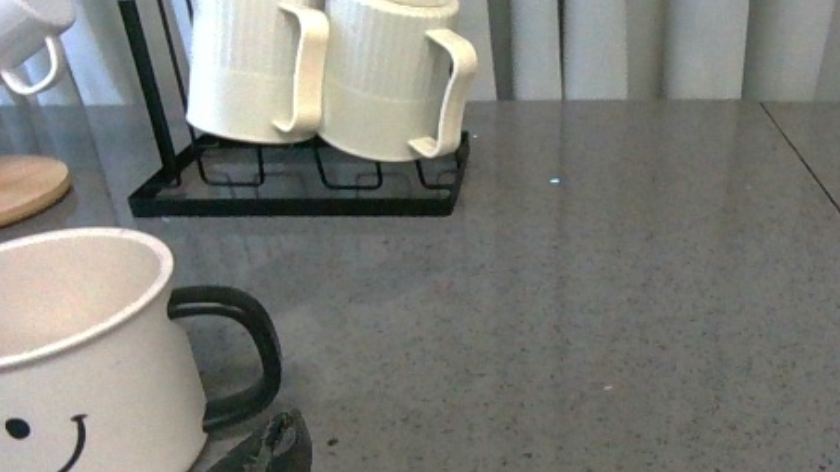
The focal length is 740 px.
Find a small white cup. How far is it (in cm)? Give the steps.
Location: (400, 73)
Edge pixels: (327, 60), (475, 71)
Span in pixels = √((475 - 327)² + (71 - 60)²) = 148 px
Physical span ≈ 8.8 cm
Depth = focal length × physical span / span in pixels = 740 × 8.8 / 148 = 44.0 cm
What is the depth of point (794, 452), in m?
0.312
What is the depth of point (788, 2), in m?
0.690
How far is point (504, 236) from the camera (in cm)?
47.9
